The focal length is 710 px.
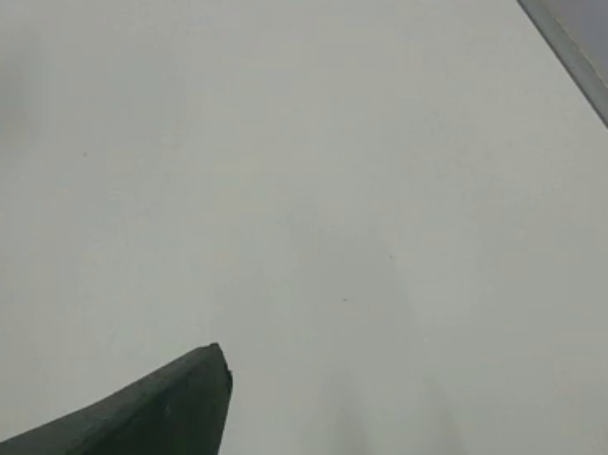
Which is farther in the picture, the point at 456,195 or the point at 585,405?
the point at 456,195

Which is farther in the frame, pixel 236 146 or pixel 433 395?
pixel 236 146

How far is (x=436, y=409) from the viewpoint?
25.5cm

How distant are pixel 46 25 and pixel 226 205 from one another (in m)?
0.168

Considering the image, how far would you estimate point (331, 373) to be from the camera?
265 mm

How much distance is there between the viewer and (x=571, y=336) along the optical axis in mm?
279

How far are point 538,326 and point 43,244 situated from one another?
204mm

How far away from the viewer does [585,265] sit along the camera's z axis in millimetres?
307

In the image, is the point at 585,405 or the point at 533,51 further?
the point at 533,51

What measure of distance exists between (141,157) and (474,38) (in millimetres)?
219

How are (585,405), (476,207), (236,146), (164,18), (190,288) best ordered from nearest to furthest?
1. (585,405)
2. (190,288)
3. (476,207)
4. (236,146)
5. (164,18)

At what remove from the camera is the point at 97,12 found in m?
0.429

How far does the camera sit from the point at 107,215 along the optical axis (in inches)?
12.57

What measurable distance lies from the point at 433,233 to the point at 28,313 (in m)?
0.166

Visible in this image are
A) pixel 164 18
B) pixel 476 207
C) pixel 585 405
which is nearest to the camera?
pixel 585 405

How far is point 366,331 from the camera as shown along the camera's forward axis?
279mm

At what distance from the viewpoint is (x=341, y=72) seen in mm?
404

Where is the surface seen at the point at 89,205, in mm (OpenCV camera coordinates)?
(-89, -9, 323)

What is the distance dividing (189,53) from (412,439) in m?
0.254

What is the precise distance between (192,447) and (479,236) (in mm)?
216

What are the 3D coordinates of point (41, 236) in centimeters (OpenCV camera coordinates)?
(-10.3, 0.5, 30.9)

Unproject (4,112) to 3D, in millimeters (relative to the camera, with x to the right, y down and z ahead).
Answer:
(-136, -53, 364)

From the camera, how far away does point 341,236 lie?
1.034ft
